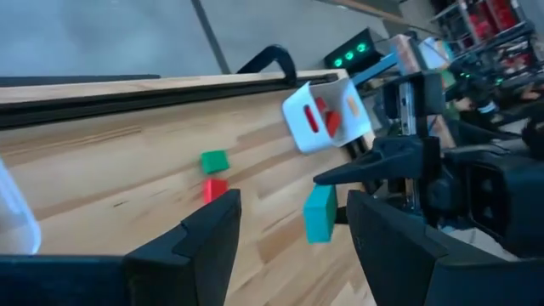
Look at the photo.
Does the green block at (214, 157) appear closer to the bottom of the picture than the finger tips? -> no
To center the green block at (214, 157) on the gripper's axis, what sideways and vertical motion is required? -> 9.8 centimeters left, 8.5 centimeters down
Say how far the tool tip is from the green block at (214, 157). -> 30.9 centimeters
